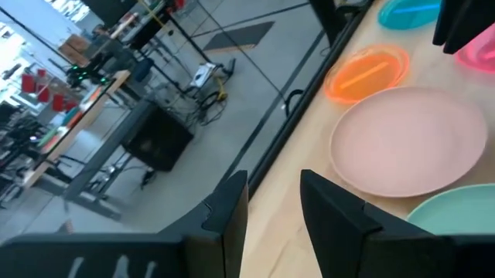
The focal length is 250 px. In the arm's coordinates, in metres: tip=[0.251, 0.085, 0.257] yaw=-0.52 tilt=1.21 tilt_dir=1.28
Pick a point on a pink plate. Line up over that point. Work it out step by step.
Pink plate: at (410, 135)
Where the gripper would land: below the picture
Gap right in the picture ≈ 0.113 m
Gap up in the picture ≈ 0.211 m
Picture right, in the arm's axes = (cos(yaw), sin(yaw)) = (cos(-0.52), sin(-0.52)) = (0.868, -0.497)
Picture up, in the arm's axes = (-sin(yaw), cos(yaw)) = (0.497, 0.868)
Move = gap right * picture right + gap up * picture up = 0.113 * (0.868, -0.497) + 0.211 * (0.497, 0.868) = (0.203, 0.127) m
Target = tip + move = (0.251, 0.085) + (0.203, 0.127) = (0.454, 0.212) m
Length of the move = sqrt(0.203^2 + 0.127^2) = 0.239 m
Lined up before moving (within 0.02 m)? 0.239 >= 0.02, so no
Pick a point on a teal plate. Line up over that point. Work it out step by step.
Teal plate: at (456, 212)
Where the gripper would land: below the picture
Gap right in the picture ≈ 0.107 m
Gap up in the picture ≈ 0.079 m
Picture right, in the arm's axes = (cos(yaw), sin(yaw)) = (cos(-0.52), sin(-0.52)) = (0.868, -0.497)
Picture up, in the arm's axes = (-sin(yaw), cos(yaw)) = (0.497, 0.868)
Move = gap right * picture right + gap up * picture up = 0.107 * (0.868, -0.497) + 0.079 * (0.497, 0.868) = (0.132, 0.015) m
Target = tip + move = (0.251, 0.085) + (0.132, 0.015) = (0.383, 0.100) m
Length of the move = sqrt(0.132^2 + 0.015^2) = 0.133 m
Lined up before moving (within 0.02 m)? 0.133 >= 0.02, so no
